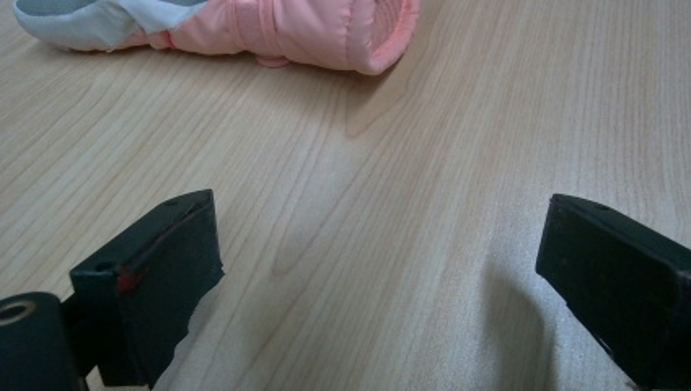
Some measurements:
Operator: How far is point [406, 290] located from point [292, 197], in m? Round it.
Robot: 0.05
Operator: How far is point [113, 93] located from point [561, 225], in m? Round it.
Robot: 0.19
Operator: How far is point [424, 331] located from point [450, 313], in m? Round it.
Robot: 0.01
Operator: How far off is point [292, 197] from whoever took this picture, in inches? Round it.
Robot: 5
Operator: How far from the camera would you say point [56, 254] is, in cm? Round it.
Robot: 12
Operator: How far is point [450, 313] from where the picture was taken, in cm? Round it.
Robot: 10
